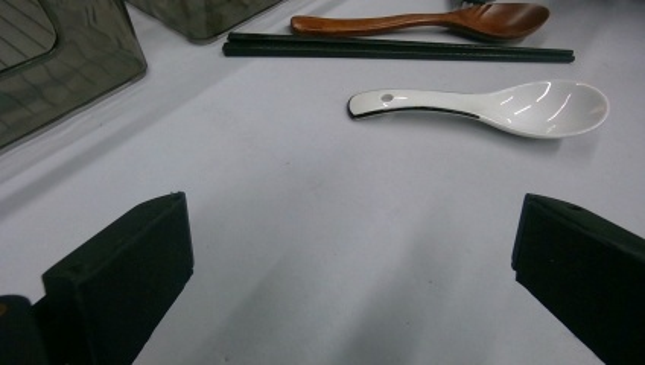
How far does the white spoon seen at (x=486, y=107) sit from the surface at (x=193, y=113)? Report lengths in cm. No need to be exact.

My estimate is 16 centimetres.

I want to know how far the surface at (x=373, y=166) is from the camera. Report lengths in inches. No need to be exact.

It's roughly 6 inches from the lens.

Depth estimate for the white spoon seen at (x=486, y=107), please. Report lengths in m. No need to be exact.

It's roughly 0.18 metres from the lens.

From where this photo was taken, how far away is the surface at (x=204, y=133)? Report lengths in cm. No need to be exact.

It's about 16 centimetres away.

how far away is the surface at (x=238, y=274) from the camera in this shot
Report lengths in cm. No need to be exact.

Looks like 13 centimetres.

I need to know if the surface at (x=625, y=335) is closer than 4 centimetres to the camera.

nope

